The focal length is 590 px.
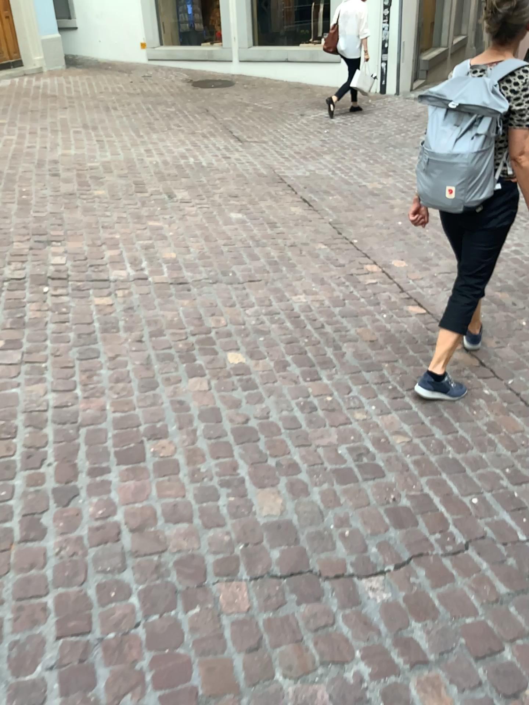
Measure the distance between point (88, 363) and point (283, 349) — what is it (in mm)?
896

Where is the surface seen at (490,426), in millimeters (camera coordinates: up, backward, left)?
(-335, -2408, -928)

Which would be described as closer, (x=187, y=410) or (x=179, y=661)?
(x=179, y=661)

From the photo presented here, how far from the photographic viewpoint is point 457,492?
2.07m

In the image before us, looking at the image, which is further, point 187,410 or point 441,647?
point 187,410

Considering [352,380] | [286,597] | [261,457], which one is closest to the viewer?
[286,597]

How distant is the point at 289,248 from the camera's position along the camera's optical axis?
3.90m

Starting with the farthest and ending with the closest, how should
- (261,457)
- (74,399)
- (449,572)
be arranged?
1. (74,399)
2. (261,457)
3. (449,572)

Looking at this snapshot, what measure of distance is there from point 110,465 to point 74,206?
2762 millimetres

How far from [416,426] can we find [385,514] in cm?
52

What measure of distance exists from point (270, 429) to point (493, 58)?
1650 millimetres

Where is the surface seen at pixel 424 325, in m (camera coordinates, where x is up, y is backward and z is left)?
(0.11, -3.15, -0.86)

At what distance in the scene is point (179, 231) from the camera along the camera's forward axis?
399cm

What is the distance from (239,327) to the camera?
9.69 feet

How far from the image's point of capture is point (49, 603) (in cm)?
157

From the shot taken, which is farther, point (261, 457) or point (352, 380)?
point (352, 380)

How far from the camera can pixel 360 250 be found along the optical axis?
3967 mm

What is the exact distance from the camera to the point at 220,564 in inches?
68.1

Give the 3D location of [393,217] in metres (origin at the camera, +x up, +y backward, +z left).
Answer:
(0.99, -4.59, -1.02)

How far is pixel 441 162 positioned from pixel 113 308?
1.72 metres

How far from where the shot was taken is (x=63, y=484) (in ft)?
6.39

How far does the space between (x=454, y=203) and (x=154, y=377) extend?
4.61 ft

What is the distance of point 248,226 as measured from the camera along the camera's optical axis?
4.18m
